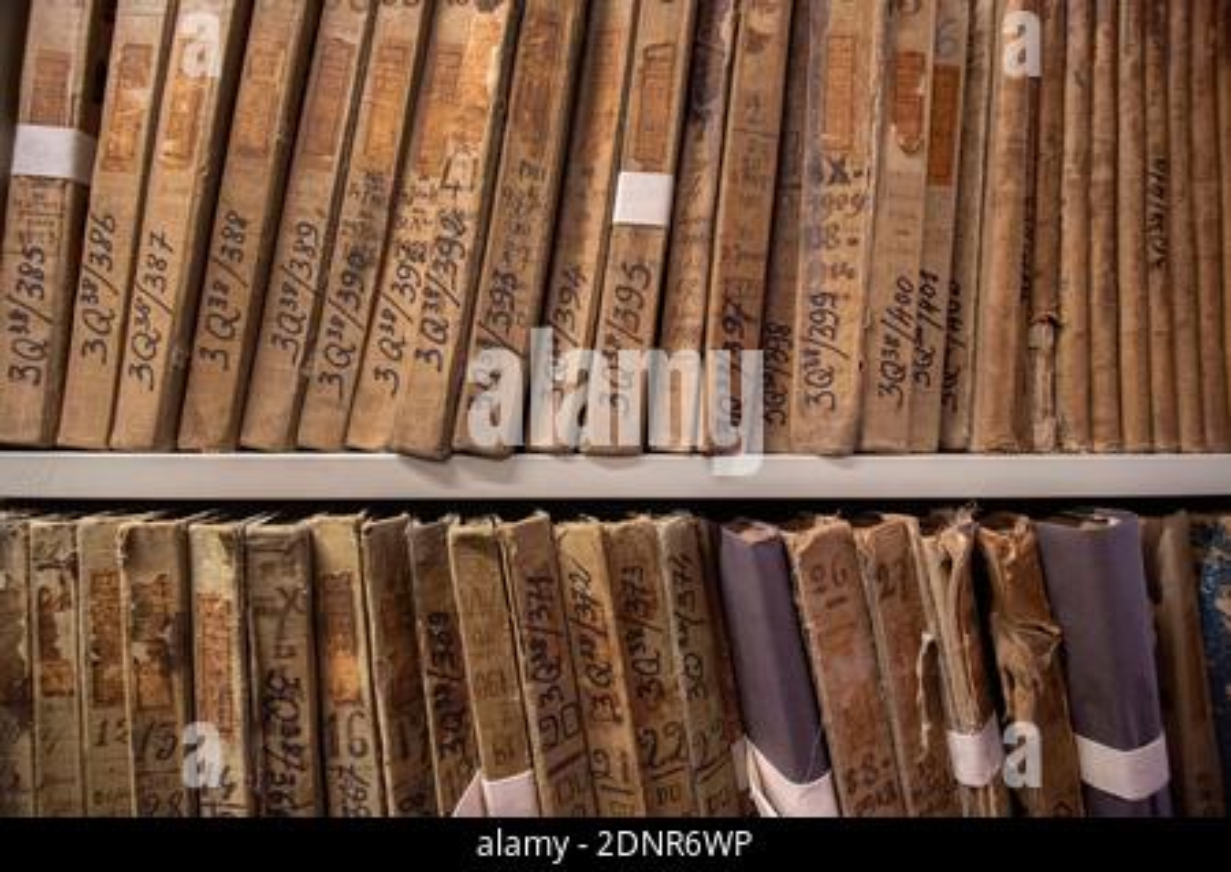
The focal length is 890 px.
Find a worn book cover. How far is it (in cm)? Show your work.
Location: (105, 671)
Edge pixels: (99, 518), (110, 815)
Span in the image = √((110 − 99)² + (815 − 518)²) = 297 px
True span ≈ 25.3 cm
Distance = focal length × true span / span in the image = 890 × 25.3 / 297 = 75.8 cm
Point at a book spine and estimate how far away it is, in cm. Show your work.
Location: (160, 665)
Edge pixels: (154, 523), (165, 815)
Span in the image = √((165 − 154)² + (815 − 523)²) = 292 px
True span ≈ 24.7 cm
Distance = focal length × true span / span in the image = 890 × 24.7 / 292 = 75.3 cm
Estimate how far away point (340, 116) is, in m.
0.764
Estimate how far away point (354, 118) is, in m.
0.767
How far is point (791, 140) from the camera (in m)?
0.788
